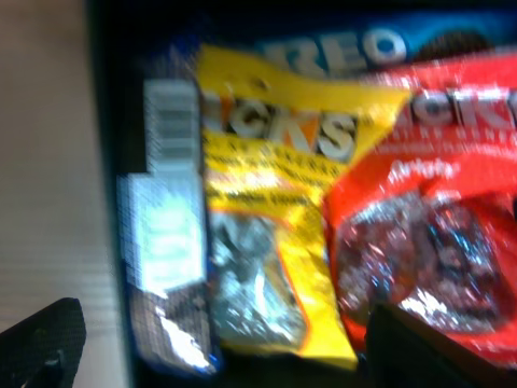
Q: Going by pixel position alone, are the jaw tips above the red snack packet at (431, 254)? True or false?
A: false
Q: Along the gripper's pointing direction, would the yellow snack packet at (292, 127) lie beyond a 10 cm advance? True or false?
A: false
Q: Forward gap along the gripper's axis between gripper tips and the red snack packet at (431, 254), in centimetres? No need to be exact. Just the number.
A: 6
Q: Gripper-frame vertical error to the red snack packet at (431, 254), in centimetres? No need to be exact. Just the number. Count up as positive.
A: -2
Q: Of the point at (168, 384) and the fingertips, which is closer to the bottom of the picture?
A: the point at (168, 384)
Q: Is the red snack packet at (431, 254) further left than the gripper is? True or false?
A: false
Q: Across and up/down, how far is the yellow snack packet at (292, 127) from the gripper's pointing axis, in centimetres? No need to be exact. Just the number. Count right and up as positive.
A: [3, 3]
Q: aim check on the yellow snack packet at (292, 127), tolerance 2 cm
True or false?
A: false
